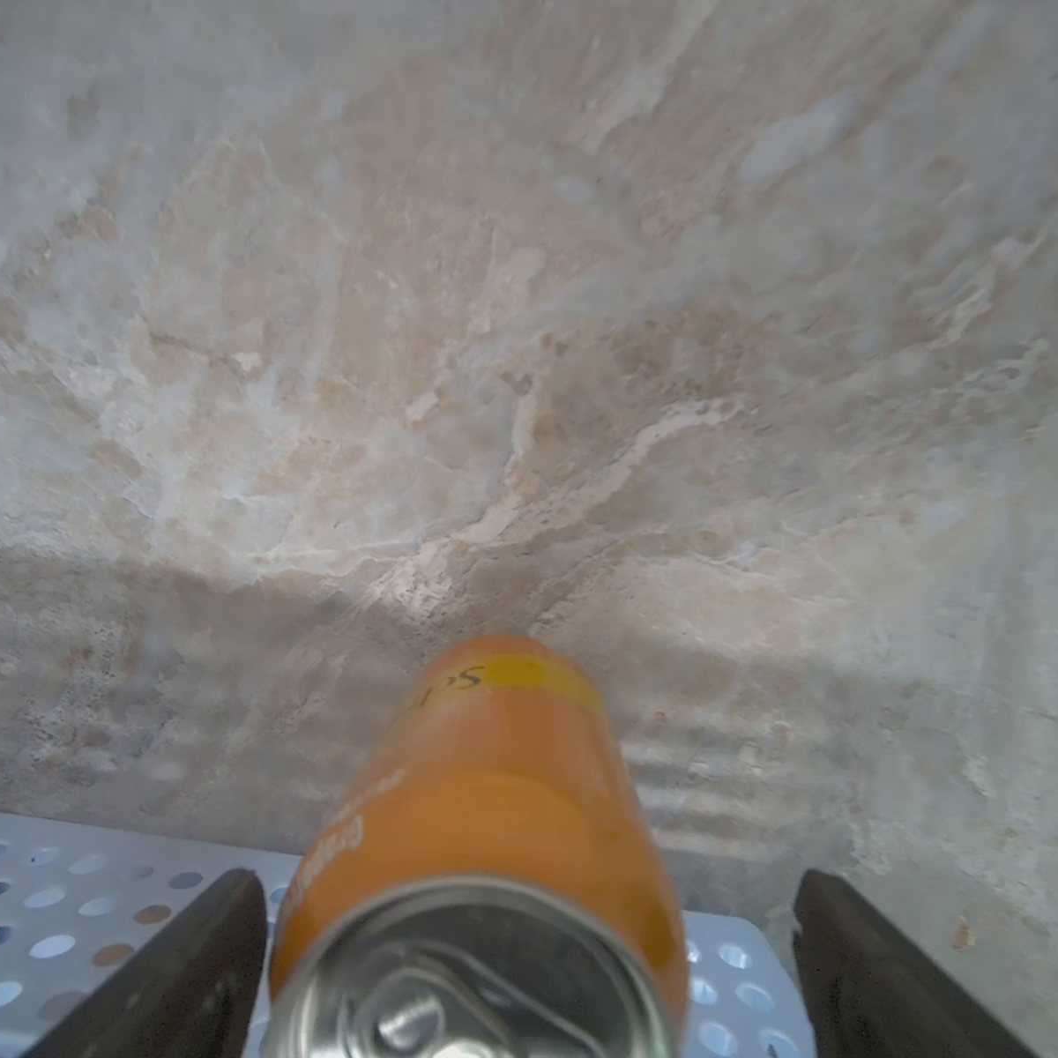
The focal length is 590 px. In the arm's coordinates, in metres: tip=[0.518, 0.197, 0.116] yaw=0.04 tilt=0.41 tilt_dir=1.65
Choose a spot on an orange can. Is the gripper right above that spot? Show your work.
Orange can: at (477, 826)
Where the gripper would land: (531, 900)
Offset right in the picture ≈ -0.007 m
Offset up in the picture ≈ 0.016 m
Picture right, in the arm's axes = (cos(yaw), sin(yaw)) = (cos(0.04), sin(0.04)) = (0.999, 0.040)
Picture up, in the arm's axes = (-sin(yaw), cos(yaw)) = (-0.040, 0.999)
Move = offset right · picture right + offset up · picture up = -0.007 · (0.999, 0.040) + 0.016 · (-0.040, 0.999) = (-0.008, 0.016) m
New position = tip + move = (0.518, 0.197) + (-0.008, 0.016) = (0.510, 0.213) m
Distance to move = √((-0.008)² + 0.016²) = 0.018 m
Lined up (within 0.02 m)? 0.018 < 0.02, so yes
